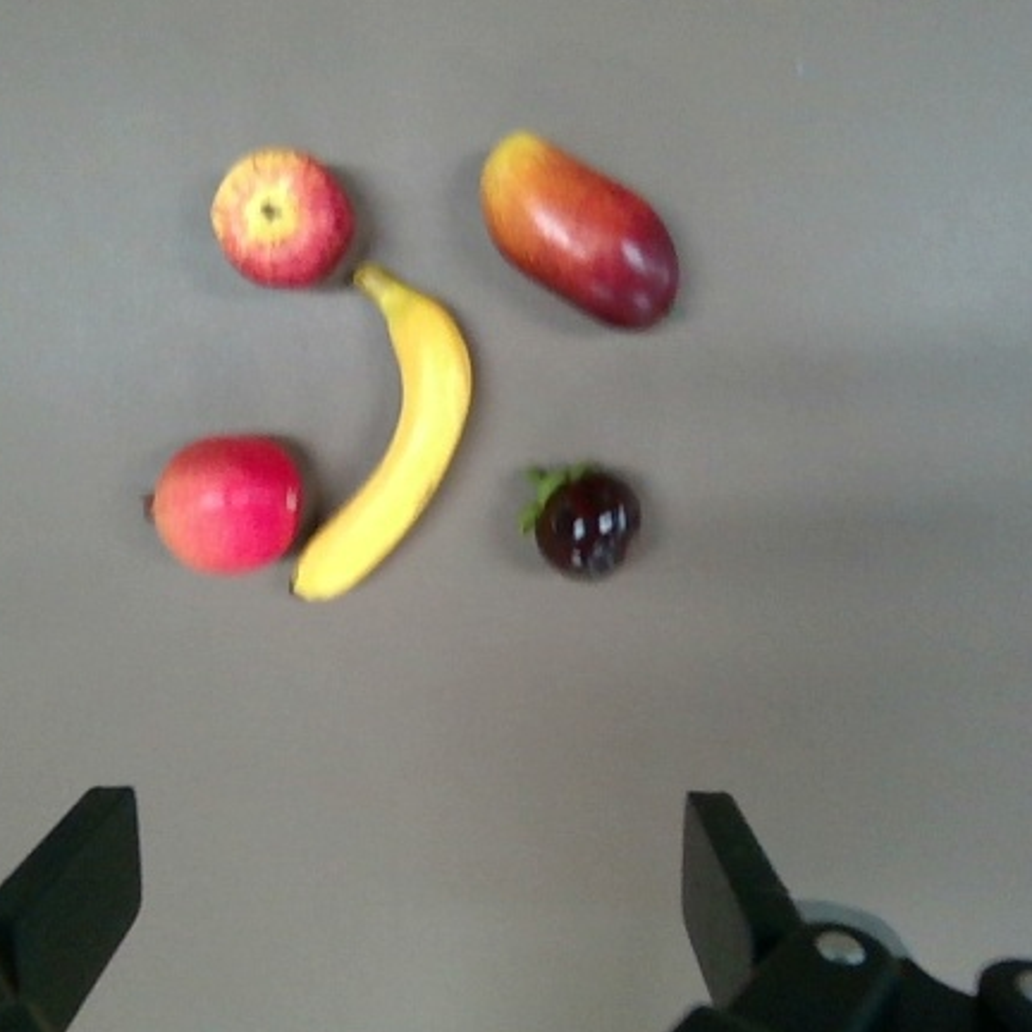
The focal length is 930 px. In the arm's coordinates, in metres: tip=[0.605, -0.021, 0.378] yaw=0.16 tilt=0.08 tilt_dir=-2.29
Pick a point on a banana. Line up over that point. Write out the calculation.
Banana: at (361, 533)
Where the gripper would land: (493, 504)
Error right in the image ≈ -0.072 m
Error up in the image ≈ -0.010 m
Image right, in the arm's axes = (cos(yaw), sin(yaw)) = (cos(0.16), sin(0.16)) = (0.987, 0.159)
Image up, in the arm's axes = (-sin(yaw), cos(yaw)) = (-0.159, 0.987)
Move = error right · image right + error up · image up = -0.072 · (0.987, 0.159) + (-0.010) · (-0.159, 0.987) = (-0.069, -0.021) m
Goal = tip + move = (0.605, -0.021) + (-0.069, -0.021) = (0.536, -0.042) m
Length of the move = √((-0.069)² + (-0.021)²) = 0.072 m
Lined up to begin with (within 0.02 m)? 0.072 ≥ 0.02, so no
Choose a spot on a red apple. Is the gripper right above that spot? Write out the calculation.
Red apple: at (225, 505)
Where the gripper would land: (493, 504)
Error right in the image ≈ -0.138 m
Error up in the image ≈ 0.012 m
Image right, in the arm's axes = (cos(yaw), sin(yaw)) = (cos(0.16), sin(0.16)) = (0.987, 0.159)
Image up, in the arm's axes = (-sin(yaw), cos(yaw)) = (-0.159, 0.987)
Move = error right · image right + error up · image up = -0.138 · (0.987, 0.159) + 0.012 · (-0.159, 0.987) = (-0.138, -0.010) m
Goal = tip + move = (0.605, -0.021) + (-0.138, -0.010) = (0.467, -0.031) m
Length of the move = √((-0.138)² + (-0.010)²) = 0.138 m
Lined up (within 0.02 m)? 0.138 ≥ 0.02, so no
